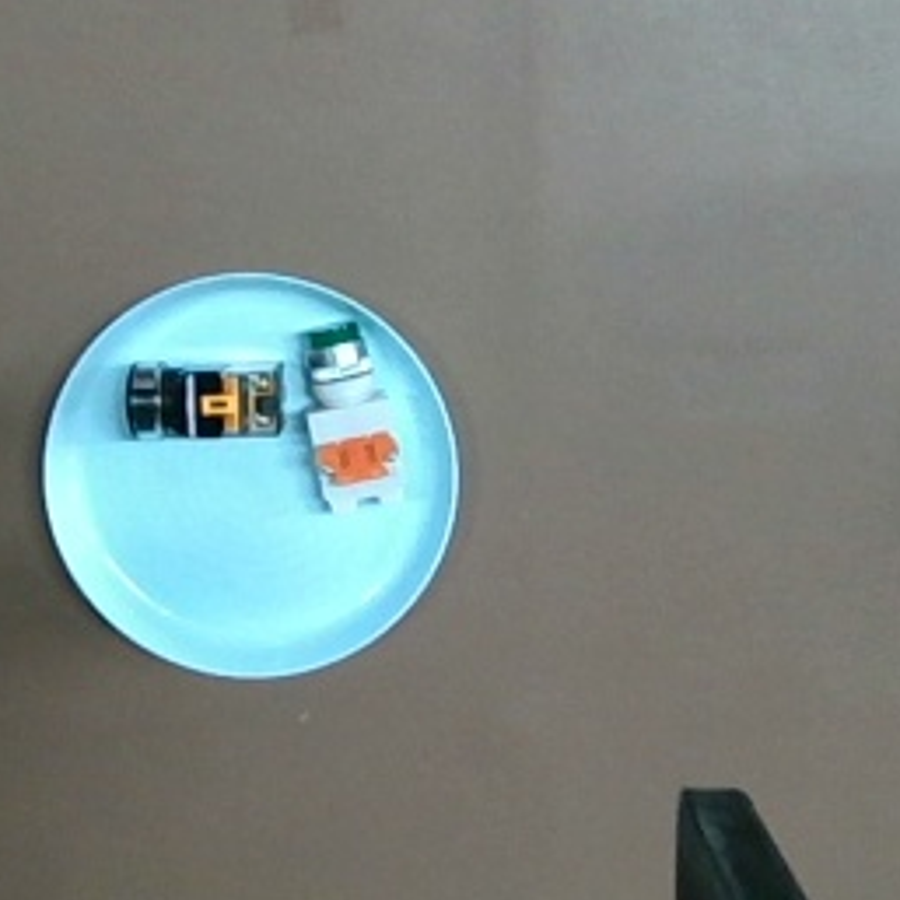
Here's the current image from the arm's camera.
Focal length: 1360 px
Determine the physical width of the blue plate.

18.5 cm.

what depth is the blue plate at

62.1 cm.

